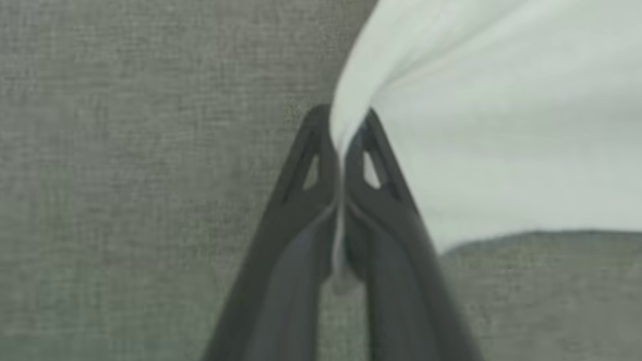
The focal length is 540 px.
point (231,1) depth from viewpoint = 14.9 cm.
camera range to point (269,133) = 14.4 cm.
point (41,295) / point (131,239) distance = 2.4 cm.
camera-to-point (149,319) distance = 13.6 cm.
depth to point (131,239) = 13.7 cm.
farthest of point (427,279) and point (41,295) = Point (41,295).
